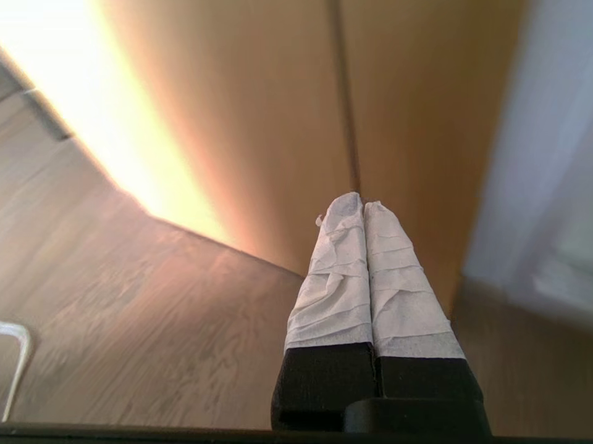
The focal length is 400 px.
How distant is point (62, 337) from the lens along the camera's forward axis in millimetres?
954

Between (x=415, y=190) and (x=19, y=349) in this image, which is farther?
(x=19, y=349)

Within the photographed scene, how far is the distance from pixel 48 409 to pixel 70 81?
2.173 ft

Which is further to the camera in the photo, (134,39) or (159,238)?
(159,238)

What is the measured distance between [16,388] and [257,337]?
1.770 feet

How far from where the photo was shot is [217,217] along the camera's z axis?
0.873 m

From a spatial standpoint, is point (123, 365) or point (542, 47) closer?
point (542, 47)

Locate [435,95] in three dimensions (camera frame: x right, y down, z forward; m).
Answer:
(0.124, -0.113, 0.353)

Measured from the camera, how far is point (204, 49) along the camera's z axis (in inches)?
18.15

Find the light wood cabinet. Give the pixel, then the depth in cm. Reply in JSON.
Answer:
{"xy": [270, 123], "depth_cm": 50.9}

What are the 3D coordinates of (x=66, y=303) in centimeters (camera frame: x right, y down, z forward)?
(-56.5, 20.0, 101.4)

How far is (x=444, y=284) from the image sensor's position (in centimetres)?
61.6

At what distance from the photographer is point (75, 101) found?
2.537 feet

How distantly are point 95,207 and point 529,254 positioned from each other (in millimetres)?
1122

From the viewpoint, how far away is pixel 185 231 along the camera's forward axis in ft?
3.516

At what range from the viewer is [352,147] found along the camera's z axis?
1.521ft

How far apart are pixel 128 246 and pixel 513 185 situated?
3.058 feet

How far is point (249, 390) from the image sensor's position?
0.798 metres
